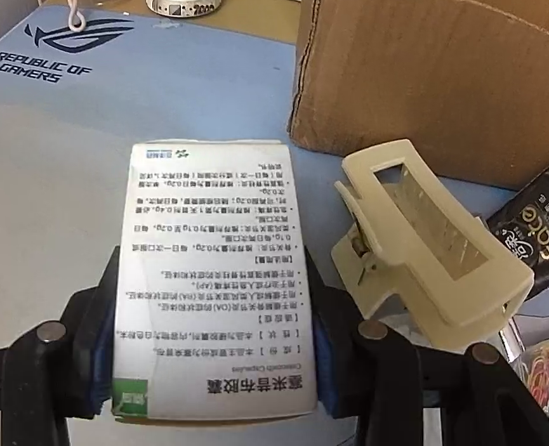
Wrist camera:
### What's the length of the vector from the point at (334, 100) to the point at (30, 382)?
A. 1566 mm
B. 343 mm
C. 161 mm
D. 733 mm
C.

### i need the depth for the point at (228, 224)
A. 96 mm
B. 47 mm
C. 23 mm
A.

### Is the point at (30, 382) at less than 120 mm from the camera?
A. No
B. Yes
B.

